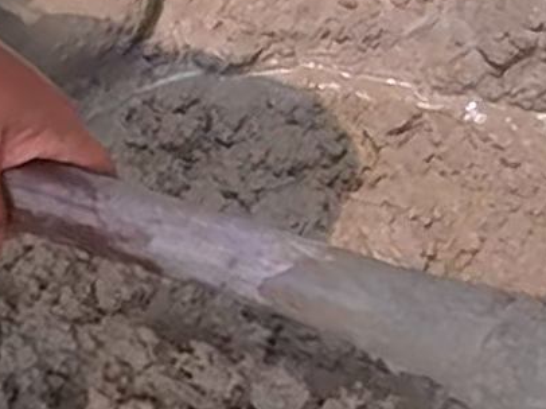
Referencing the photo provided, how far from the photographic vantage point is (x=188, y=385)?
23.60 inches

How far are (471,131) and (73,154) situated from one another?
1.689 ft

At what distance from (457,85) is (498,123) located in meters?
0.05

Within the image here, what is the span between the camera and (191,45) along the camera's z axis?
0.86m

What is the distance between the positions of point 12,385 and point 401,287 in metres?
0.40

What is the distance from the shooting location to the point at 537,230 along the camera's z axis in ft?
2.50

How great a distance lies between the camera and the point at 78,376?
0.69 meters

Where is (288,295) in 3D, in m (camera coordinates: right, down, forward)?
(0.007, 0.037, 0.388)

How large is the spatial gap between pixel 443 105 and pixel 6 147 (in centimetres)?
53.3

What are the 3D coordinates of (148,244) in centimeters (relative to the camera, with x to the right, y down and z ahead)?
(-5.0, 1.5, 38.2)

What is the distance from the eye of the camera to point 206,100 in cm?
84.7

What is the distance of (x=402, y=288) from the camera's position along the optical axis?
0.39 m

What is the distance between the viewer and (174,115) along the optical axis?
0.84m

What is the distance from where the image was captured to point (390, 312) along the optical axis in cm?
38.7

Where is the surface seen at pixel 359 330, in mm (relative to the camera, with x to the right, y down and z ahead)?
(37, 53, 392)

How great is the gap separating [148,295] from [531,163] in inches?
14.10

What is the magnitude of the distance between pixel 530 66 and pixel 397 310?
487 mm

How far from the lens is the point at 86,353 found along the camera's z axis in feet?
2.27
